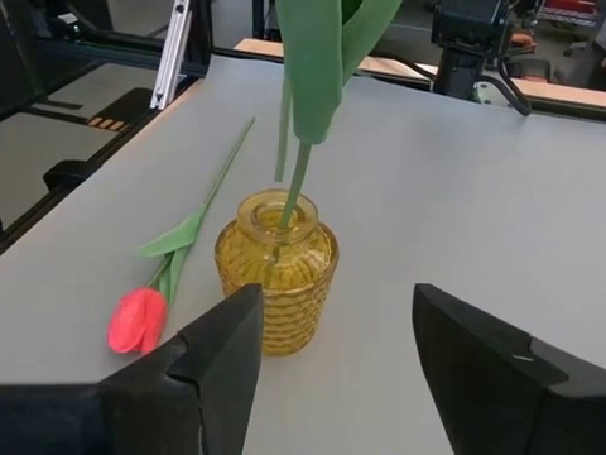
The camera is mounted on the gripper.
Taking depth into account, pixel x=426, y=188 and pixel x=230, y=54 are 389 millimetres apart.
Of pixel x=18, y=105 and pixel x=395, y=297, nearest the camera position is pixel x=395, y=297.
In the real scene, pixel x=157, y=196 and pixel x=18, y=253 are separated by 120 millimetres, point to point.
